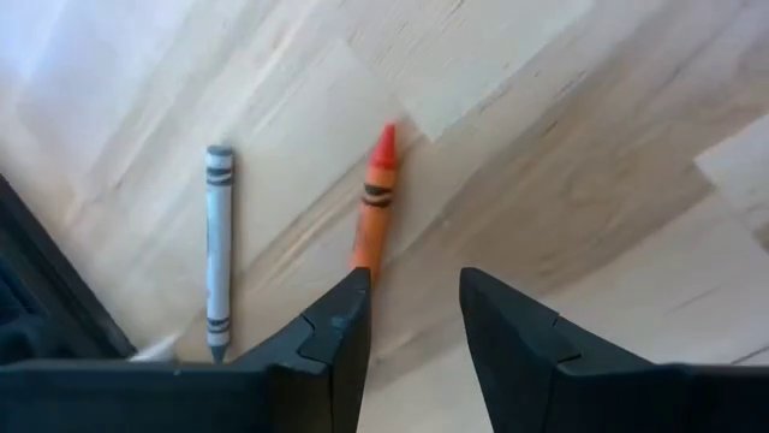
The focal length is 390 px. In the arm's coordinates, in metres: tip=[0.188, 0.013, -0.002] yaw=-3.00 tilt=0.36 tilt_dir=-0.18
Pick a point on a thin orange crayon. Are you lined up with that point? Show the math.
Thin orange crayon: pixel (374, 201)
Where the gripper would land: (433, 271)
Offset right in the picture ≈ -0.018 m
Offset up in the picture ≈ 0.022 m
Picture right, in the arm's axes = (cos(yaw), sin(yaw)) = (cos(-3.00), sin(-3.00)) = (-0.990, -0.141)
Picture up, in the arm's axes = (-sin(yaw), cos(yaw)) = (0.141, -0.990)
Move = offset right × picture right + offset up × picture up = -0.018 × (-0.990, -0.141) + 0.022 × (0.141, -0.990) = (0.021, -0.019) m
New position = tip + move = (0.188, 0.013) + (0.021, -0.019) = (0.209, -0.006) m
Length of the move = √(0.021² + (-0.019)²) = 0.028 m
Lined up (within 0.02 m)? 0.028 ≥ 0.02, so no
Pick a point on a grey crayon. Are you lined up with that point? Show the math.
Grey crayon: pixel (216, 250)
Where the gripper would land: (433, 271)
Offset right in the picture ≈ -0.082 m
Offset up in the picture ≈ -0.001 m
Picture right, in the arm's axes = (cos(yaw), sin(yaw)) = (cos(-3.00), sin(-3.00)) = (-0.990, -0.141)
Picture up, in the arm's axes = (-sin(yaw), cos(yaw)) = (0.141, -0.990)
Move = offset right × picture right + offset up × picture up = -0.082 × (-0.990, -0.141) + (-0.001) × (0.141, -0.990) = (0.081, 0.013) m
New position = tip + move = (0.188, 0.013) + (0.081, 0.013) = (0.269, 0.026) m
Length of the move = √(0.081² + 0.013²) = 0.082 m
Lined up (within 0.02 m)? 0.082 ≥ 0.02, so no
